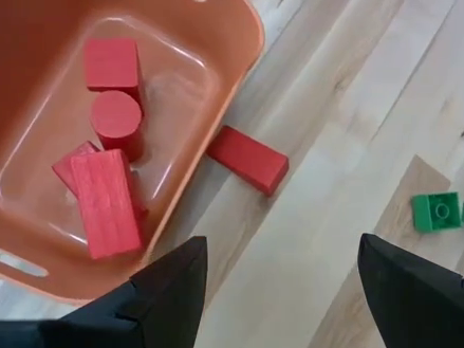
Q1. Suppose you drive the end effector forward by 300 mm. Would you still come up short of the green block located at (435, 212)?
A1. nope

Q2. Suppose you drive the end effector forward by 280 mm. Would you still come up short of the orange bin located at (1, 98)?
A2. nope

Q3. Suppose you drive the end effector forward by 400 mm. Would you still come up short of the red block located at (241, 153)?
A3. nope

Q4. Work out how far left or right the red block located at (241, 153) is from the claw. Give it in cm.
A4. Roughly 1.8 cm left.

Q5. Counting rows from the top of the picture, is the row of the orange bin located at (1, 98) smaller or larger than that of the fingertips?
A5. The row number is smaller for the orange bin located at (1, 98).

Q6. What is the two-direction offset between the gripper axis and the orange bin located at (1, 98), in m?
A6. To line the gripper up with the orange bin located at (1, 98) in its own frame, it should move 0.175 m left and 0.038 m up.

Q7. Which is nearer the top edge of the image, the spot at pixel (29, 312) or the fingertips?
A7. The fingertips are nearer the top of the image than the spot at pixel (29, 312).

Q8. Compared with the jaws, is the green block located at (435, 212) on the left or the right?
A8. Should be right.

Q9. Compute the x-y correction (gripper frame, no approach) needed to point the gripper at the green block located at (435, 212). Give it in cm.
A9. It's 15.0 cm right and 6.0 cm down in the gripper's frame.

